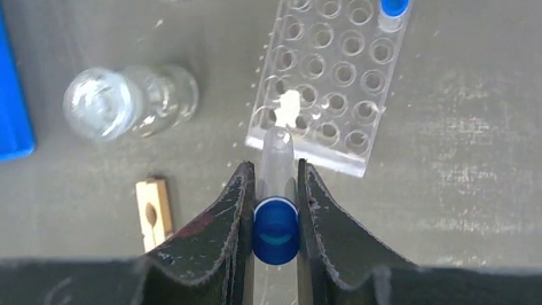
Operator: the small flask at 142,101 how wide
Report lengths in inches. Tell me briefly.
Robot: 1.4 inches or so.
Operator: Find which of the small flask at 142,101 and the blue cap at 276,216 lies farther from the camera. Tell me briefly.
Robot: the small flask
Operator: How far off is the small flask at 142,101 from the blue cap at 276,216 in inches? Tell me briefly.
Robot: approx 5.8 inches
